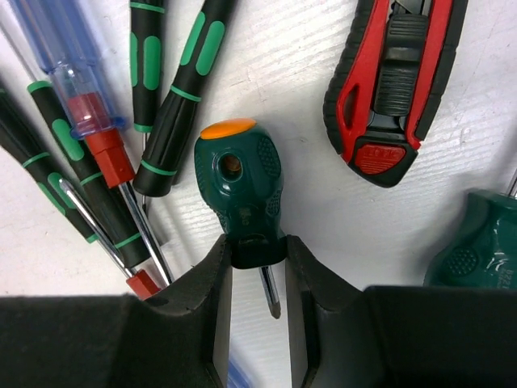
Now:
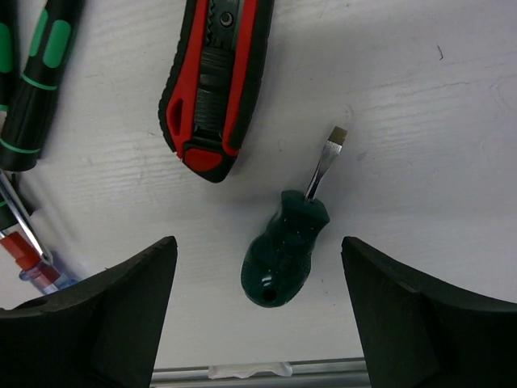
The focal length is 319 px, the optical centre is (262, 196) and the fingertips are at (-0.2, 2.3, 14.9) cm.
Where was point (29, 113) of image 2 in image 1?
[176, 128]
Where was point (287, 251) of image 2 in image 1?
[506, 265]
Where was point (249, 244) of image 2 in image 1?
[426, 264]
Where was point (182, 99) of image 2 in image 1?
[358, 85]
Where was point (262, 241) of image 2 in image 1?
[454, 256]
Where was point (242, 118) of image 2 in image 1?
[433, 99]
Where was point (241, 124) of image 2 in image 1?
[431, 108]
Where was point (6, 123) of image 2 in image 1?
[150, 143]
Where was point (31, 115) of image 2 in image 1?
[176, 131]
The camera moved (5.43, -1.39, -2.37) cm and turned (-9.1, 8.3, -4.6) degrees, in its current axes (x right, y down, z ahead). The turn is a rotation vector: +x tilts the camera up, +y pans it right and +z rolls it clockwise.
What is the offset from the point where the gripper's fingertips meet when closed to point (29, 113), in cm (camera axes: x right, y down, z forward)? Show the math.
Match in image 1: (176, 128)
Lens distortion: small
Corrected for the turn = (176, 128) rotated by (9.1, -8.3, 4.6) degrees = (127, 58)
Shift in x = 127 - 29 = 98 px
Pixels from centre = 127 - 262 = -135 px
Depth = (focal length * move right - pixels from centre * move ahead) / shift = (319 * 5.43 - (-135) * (-2.37)) / 98 = (1732.17 - 319.95) / 98 = 1412.22 / 98 = 14.4 cm
Right of the camera ~ -10.7 cm
Down from the camera ~ -3.8 cm
From the fingertips = (right, down, depth) - fingertips = (-10.7, -3.8, 14.4) - (-0.2, 2.3, 14.9) = (-10.5, -6.1, -0.5) cm
Would the fingertips close on that exact spot? no
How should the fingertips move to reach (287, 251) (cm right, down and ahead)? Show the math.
Match in image 1: (506, 265)
Lens distortion: small
Corrected for the turn = (506, 265) rotated by (9.1, -8.3, 4.6) degrees = (432, 225)
Shift in x = 432 - 287 = 145 px
Pixels from centre = 432 - 262 = 170 px
Depth = (focal length * move right - pixels from centre * move ahead) / shift = (319 * 5.43 - 170 * (-2.37)) / 145 = (1732.17 - (-402.9)) / 145 = 2135.07 / 145 = 14.7 cm
Right of the camera = (x - centre x) * depth / focal length = (287 - 262) * 14.7 / 319 = 1.2 cm
Down from the camera = (y - centre y) * depth / focal length = (251 - 196) * 14.7 / 319 = 2.5 cm
From the fingertips = (right, down, depth) - fingertips = (1.2, 2.5, 14.7) - (-0.2, 2.3, 14.9) = (1.4, 0.2, -0.2) cm
Would the fingertips close on that exact spot? yes
